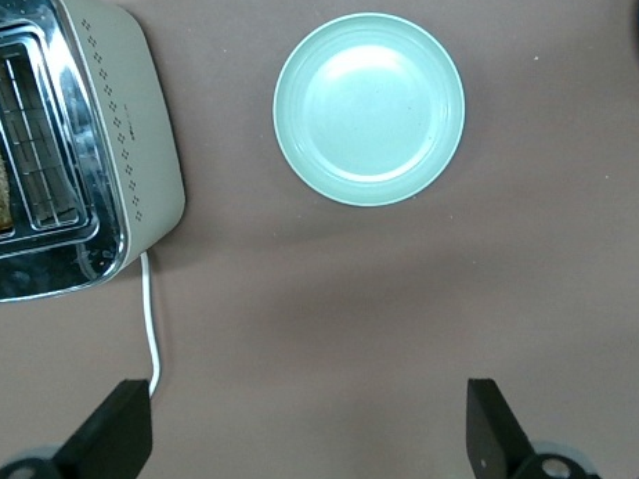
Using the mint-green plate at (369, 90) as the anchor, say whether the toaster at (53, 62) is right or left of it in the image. left
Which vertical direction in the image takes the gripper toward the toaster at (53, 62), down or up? up
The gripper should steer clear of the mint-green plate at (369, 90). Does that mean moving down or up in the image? down
